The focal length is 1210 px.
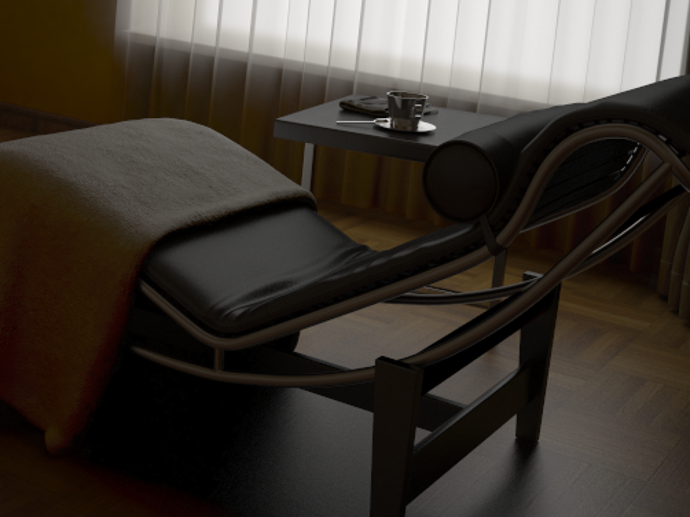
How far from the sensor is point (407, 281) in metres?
1.91

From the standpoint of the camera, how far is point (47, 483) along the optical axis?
7.18ft

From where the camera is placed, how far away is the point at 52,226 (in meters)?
2.24

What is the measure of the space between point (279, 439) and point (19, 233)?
638 mm

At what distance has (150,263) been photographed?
86.3 inches

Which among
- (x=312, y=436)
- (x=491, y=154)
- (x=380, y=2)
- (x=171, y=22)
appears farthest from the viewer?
(x=171, y=22)

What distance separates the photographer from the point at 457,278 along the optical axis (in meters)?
3.53

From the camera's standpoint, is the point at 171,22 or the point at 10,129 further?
the point at 10,129

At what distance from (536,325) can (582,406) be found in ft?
1.15

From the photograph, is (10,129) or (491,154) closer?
(491,154)

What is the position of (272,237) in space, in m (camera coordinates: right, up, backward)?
(-0.14, 0.04, -2.45)

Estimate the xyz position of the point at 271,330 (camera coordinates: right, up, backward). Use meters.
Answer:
(-0.12, -0.12, -2.06)

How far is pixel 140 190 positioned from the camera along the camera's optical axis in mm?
2333

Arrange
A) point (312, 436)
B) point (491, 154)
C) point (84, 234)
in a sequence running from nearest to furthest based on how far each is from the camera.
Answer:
1. point (491, 154)
2. point (84, 234)
3. point (312, 436)

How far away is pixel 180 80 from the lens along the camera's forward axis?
4351 millimetres

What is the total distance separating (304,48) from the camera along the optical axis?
160 inches

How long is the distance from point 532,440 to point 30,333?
1008 mm

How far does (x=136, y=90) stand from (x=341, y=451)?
7.82 ft

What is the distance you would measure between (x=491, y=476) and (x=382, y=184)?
5.91 feet

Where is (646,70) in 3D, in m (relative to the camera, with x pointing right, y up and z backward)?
(0.88, 0.54, -3.50)

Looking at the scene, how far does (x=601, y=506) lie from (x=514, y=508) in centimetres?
17

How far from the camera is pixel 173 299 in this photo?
2171 mm

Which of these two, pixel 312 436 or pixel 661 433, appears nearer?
pixel 312 436
